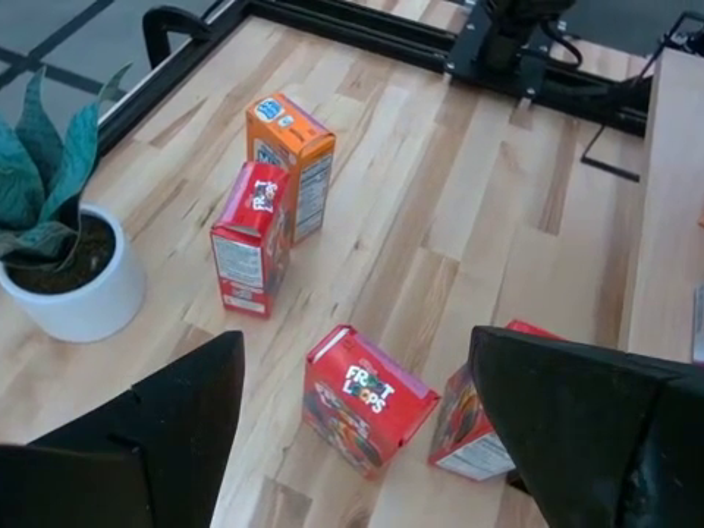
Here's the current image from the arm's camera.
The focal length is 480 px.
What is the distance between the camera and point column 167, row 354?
39.8 centimetres.
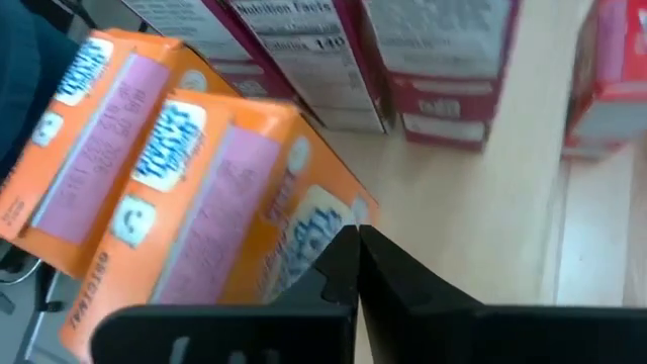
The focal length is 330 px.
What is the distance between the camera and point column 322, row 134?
20.6 centimetres.
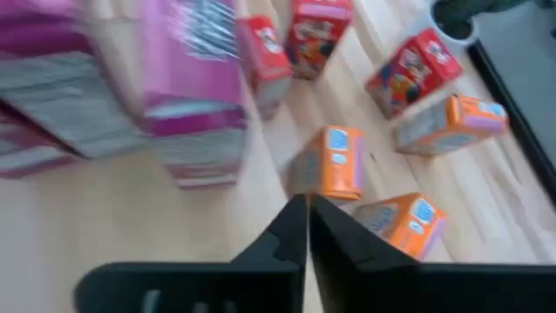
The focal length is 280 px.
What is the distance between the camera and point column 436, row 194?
42.4 centimetres.
